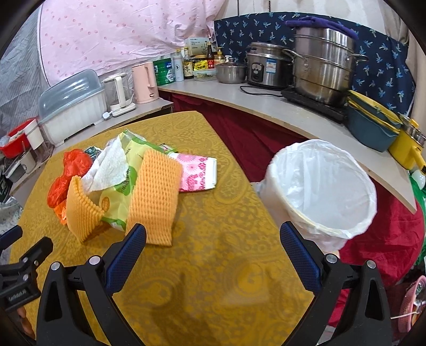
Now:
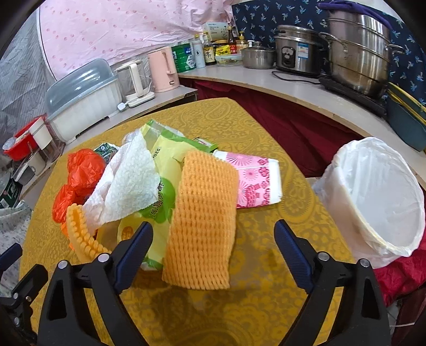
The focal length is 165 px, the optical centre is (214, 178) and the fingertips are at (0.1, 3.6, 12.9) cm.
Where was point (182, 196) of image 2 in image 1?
[140, 177]
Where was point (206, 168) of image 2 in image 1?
[157, 161]
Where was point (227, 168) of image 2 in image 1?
[173, 162]
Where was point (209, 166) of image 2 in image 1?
[159, 159]
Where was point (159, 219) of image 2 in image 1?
[126, 192]
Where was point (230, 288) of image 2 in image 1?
[172, 246]
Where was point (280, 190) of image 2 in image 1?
[215, 179]
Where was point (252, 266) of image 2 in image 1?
[189, 232]
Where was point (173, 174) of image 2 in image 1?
[137, 164]
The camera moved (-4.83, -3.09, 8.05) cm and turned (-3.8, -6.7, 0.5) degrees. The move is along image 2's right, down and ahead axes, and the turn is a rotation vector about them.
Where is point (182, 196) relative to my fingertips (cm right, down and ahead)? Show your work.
Match in image 1: (140, 177)
Lens distortion: small
Corrected for the turn = (140, 177) rotated by (3.8, 6.7, -0.5) degrees = (162, 167)
Disparity in y = 167 - 196 = -29 px
Pixels from centre = 167 - 178 = -11 px
Depth = (focal length * move down - pixels from centre * move ahead) / disparity = (165 * (-3.09) - (-11) * 8.05) / (-29) = (-509.85 - (-88.55)) / (-29) = -421.3 / (-29) = 14.5 cm
Right of the camera = (x - centre x) * depth / focal length = (182 - 214) * 14.5 / 165 = -2.8 cm
Down from the camera = (y - centre y) * depth / focal length = (196 - 178) * 14.5 / 165 = 1.6 cm
From the fingertips = (right, down, depth) - fingertips = (-2.8, 1.6, 14.5) - (0.1, 3.6, 12.9) = (-2.9, -2.0, 1.6) cm
Would closing now pinch that exact spot? no
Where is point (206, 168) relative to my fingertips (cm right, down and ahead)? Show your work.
Match in image 1: (157, 161)
Lens distortion: too large to triangulate
Estimated depth: about 15.3 cm
Right of the camera = (x - centre x) * depth / focal length = (206 - 214) * 15.3 / 165 = -0.7 cm
Down from the camera = (y - centre y) * depth / focal length = (168 - 178) * 15.3 / 165 = -0.9 cm
From the fingertips = (right, down, depth) - fingertips = (-0.7, -0.9, 15.3) - (0.1, 3.6, 12.9) = (-0.8, -4.5, 2.4) cm
Would closing now pinch that exact spot? no
